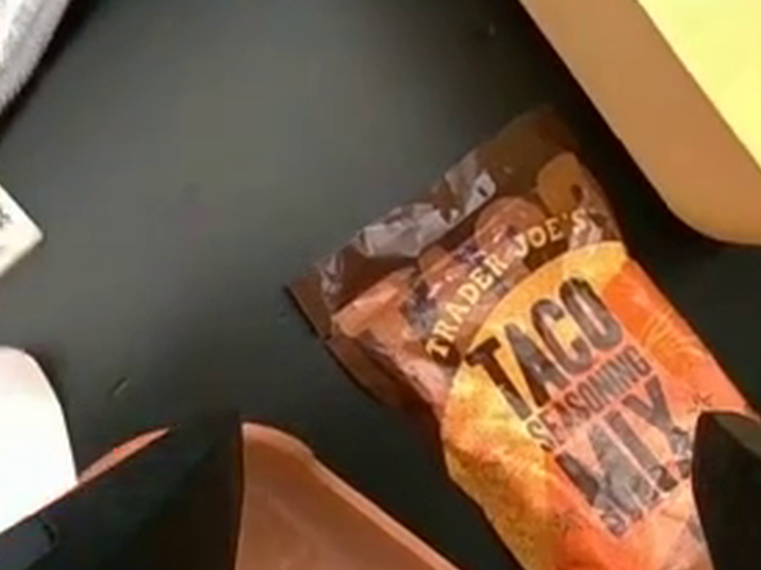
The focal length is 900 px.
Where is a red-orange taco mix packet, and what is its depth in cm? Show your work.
Location: (565, 435)
Edge pixels: (466, 495), (695, 334)
Span in pixels = √((695 − 466)² + (495 − 334)²) = 280 px
Real span ≈ 6.5 cm
Distance from the camera = focal length × real span ÷ span in pixels = 900 × 6.5 ÷ 280 = 20.9 cm
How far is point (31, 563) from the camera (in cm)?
6.7
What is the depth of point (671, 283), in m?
0.223
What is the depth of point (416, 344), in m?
0.203
